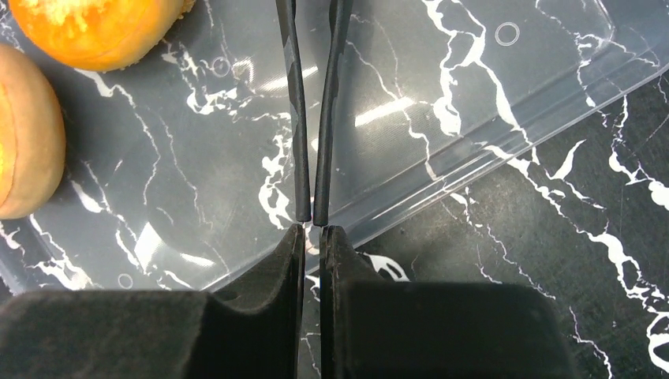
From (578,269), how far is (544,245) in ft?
0.07

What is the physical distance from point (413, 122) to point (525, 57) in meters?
0.06

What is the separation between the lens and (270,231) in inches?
7.90

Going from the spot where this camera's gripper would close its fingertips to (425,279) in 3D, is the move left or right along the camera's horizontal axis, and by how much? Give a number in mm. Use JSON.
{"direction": "right", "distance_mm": 59}

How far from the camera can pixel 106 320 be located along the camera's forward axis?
31 millimetres

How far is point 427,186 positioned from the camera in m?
0.18

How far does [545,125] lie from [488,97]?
3.2cm

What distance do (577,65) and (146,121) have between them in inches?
9.23

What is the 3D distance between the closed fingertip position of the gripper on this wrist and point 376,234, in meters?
0.05

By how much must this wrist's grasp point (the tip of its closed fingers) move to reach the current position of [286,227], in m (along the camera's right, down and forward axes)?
(-0.020, 0.003, 0.050)

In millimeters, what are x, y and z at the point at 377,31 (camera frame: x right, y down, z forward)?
(22, -84, 177)

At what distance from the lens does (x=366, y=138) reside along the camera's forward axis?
0.18 m

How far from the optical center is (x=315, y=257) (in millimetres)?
195

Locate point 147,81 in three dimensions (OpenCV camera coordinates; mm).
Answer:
(-110, -65, 199)

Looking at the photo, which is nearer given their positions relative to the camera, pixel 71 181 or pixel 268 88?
pixel 268 88

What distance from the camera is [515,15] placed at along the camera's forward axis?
166mm

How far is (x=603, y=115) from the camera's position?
0.17 meters

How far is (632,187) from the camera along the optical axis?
0.555 ft

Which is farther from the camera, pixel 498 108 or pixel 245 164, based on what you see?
pixel 245 164

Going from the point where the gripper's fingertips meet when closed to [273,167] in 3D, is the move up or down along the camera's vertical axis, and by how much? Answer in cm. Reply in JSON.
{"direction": "up", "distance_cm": 3.2}

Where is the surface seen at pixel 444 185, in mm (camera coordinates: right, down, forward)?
(59, -4, 182)

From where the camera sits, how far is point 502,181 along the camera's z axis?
0.584ft

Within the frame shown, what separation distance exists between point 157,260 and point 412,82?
18.6cm

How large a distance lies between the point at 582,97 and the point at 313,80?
135 millimetres

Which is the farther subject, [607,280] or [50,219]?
[50,219]
